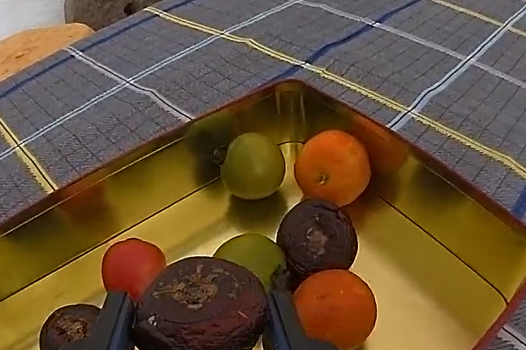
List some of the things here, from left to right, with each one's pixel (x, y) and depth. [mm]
red tomato: [129, 265]; 205 mm
green lime: [253, 166]; 237 mm
green lime: [258, 253]; 192 mm
orange fruit: [333, 166]; 223 mm

